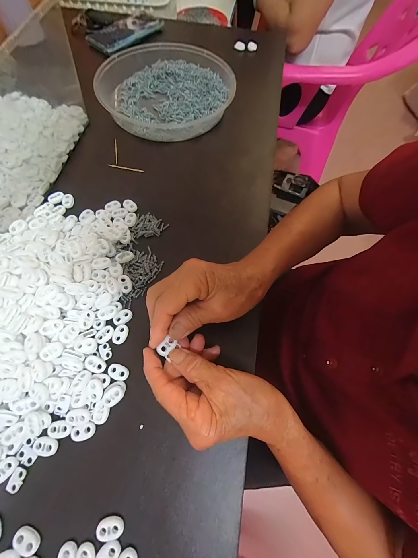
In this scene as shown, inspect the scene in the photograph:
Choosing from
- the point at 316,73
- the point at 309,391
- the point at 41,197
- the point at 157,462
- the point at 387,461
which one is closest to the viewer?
the point at 387,461

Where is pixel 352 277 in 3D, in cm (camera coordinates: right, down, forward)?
(14.9, -0.1, 24.5)

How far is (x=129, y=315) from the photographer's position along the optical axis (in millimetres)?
266

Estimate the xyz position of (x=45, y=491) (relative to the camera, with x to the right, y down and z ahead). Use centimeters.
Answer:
(-14.9, 19.3, 19.4)

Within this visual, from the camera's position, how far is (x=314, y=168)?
1239 millimetres

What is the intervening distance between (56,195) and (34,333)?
0.693 feet

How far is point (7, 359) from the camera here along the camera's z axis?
209mm

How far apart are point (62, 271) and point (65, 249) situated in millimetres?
36

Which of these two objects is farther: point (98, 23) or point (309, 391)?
point (98, 23)

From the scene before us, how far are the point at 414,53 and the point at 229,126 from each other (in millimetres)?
674

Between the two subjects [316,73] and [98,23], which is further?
[316,73]

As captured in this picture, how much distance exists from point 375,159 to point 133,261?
193.1cm

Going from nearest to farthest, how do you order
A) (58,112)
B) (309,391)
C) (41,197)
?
(309,391)
(41,197)
(58,112)

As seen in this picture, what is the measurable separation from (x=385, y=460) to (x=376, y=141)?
193.6 centimetres

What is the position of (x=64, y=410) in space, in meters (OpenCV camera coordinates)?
(-0.147, 0.133, 0.220)

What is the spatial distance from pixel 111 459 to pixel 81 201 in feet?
1.312

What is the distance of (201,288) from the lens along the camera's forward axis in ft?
0.631

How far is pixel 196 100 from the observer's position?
42.3cm

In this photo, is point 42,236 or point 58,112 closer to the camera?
point 42,236

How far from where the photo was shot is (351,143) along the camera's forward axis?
5.034ft

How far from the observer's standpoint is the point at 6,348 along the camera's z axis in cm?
21.5

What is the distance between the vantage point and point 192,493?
8.06 inches

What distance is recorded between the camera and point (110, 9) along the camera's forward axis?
0.596 m
